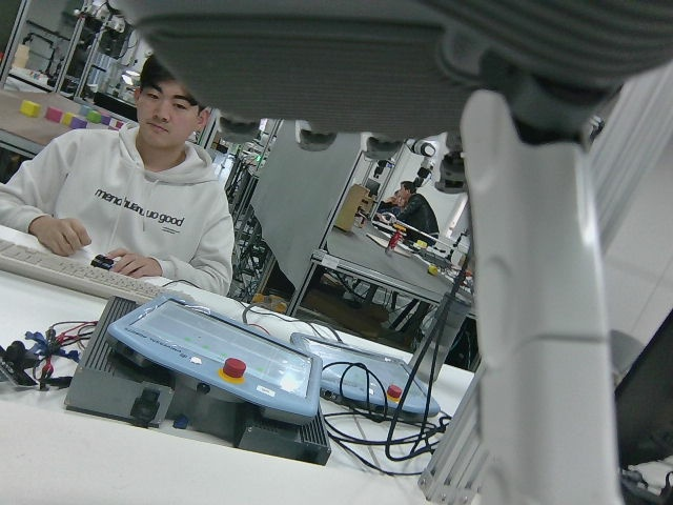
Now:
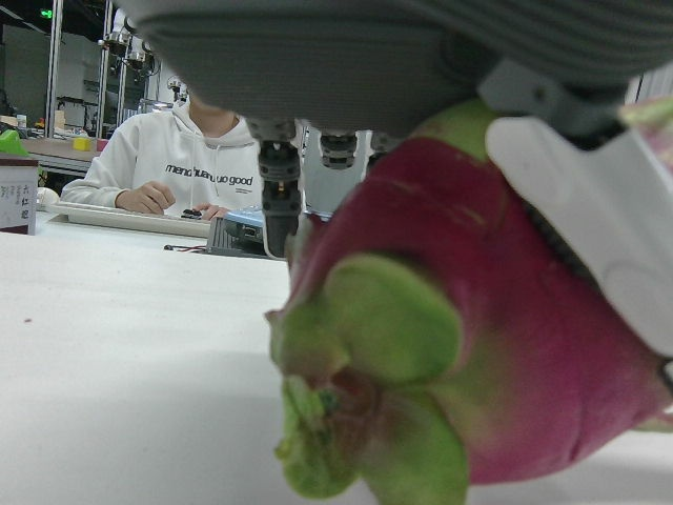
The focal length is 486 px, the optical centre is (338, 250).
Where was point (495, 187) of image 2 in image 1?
out of view
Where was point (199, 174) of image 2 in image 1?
[129, 205]
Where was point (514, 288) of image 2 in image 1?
out of view
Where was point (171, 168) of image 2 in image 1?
[101, 194]
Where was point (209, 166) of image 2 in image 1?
[142, 199]
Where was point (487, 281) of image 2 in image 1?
out of view
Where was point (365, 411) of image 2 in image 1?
out of view
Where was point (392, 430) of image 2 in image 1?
out of view
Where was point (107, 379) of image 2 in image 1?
out of view
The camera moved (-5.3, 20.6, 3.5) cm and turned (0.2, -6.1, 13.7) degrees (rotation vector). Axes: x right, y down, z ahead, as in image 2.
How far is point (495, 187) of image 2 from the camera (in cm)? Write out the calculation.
Match in image 1: out of view, so can't triangulate
Estimated depth ≈ 8.7 cm
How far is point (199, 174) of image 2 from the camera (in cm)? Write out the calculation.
Match in image 1: (129, 205)
Lens distortion: small
With the camera's turn undone = (129, 205) rotated by (-0.2, 6.1, -13.7) degrees = (183, 251)
Shift in y = 251 - 174 = 77 px
Pixels from centre = 251 - 250 = 1 px
Depth = (focal length × move down - pixels from centre × move ahead) / shift = (486 × 20.6 - 1 × 3.5) / 77 = (10011.6 - 3.5) / 77 = 10008.1 / 77 = 130.0 cm
